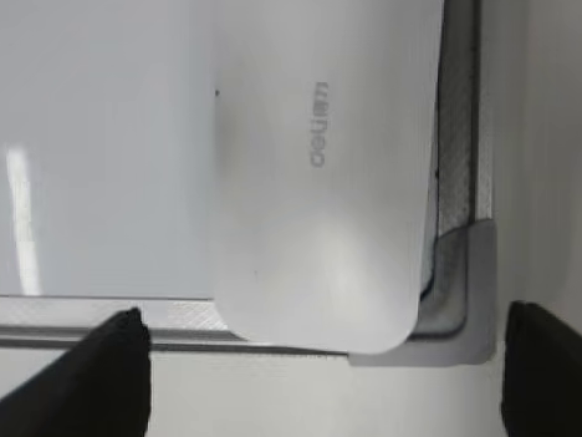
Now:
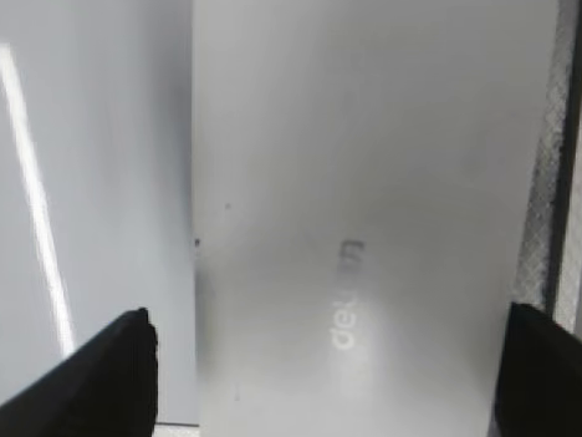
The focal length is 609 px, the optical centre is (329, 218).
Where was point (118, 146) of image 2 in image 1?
[149, 85]
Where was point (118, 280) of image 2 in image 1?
[141, 198]
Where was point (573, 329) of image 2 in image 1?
[501, 220]
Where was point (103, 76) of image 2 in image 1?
[141, 31]
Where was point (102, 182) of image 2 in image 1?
[134, 115]
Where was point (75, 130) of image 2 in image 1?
[116, 73]
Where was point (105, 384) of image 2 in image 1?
on the gripper
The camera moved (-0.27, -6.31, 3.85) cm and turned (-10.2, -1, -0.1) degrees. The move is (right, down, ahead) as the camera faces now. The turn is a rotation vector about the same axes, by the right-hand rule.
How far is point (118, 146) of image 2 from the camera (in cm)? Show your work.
In image 1: (149, 85)
Lens distortion: small
Corrected for the turn = (149, 85) rotated by (10.2, 1, 0.1) degrees = (151, -34)
Shift in y = -34 - 146 = -180 px
Pixels from centre = -34 - 218 = -252 px
Depth = (focal length × move down - pixels from centre × move ahead) / shift = (609 × (-6.31) - (-252) × 3.85) / (-180) = (-3842.79 - (-970.2)) / (-180) = -2872.59 / (-180) = 16.0 cm
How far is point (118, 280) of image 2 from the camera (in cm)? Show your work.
In image 1: (141, 198)
Lens distortion: small
Corrected for the turn = (141, 198) rotated by (10.2, 1, 0.1) degrees = (149, 88)
Shift in y = 88 - 280 = -192 px
Pixels from centre = 88 - 218 = -130 px
Depth = (focal length × move down - pixels from centre × move ahead) / shift = (609 × (-6.31) - (-130) × 3.85) / (-192) = (-3842.79 - (-500.5)) / (-192) = -3342.29 / (-192) = 17.4 cm
